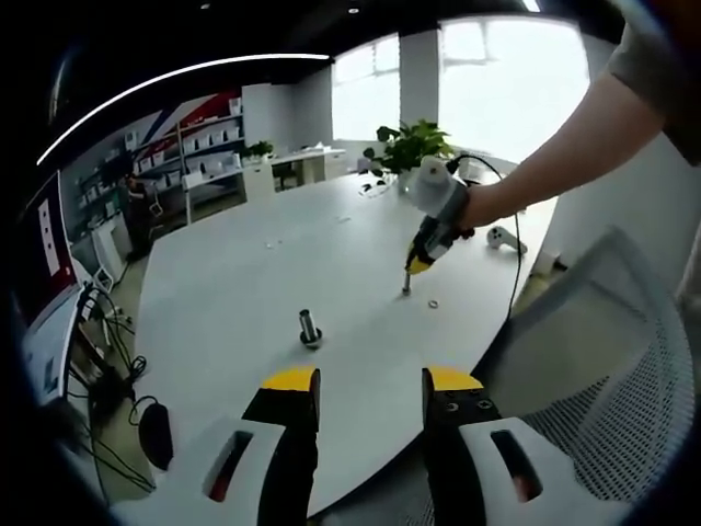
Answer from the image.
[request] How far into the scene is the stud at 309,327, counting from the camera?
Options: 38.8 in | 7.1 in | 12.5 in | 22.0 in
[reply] 12.5 in
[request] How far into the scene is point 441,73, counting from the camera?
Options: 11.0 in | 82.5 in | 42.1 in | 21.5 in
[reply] 82.5 in
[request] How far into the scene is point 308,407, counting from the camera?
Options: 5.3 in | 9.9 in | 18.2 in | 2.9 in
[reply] 2.9 in
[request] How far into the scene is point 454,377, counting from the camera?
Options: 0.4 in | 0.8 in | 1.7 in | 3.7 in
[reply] 3.7 in
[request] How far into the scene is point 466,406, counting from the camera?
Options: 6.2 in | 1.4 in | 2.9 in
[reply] 2.9 in
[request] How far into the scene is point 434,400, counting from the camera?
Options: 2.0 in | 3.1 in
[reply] 3.1 in
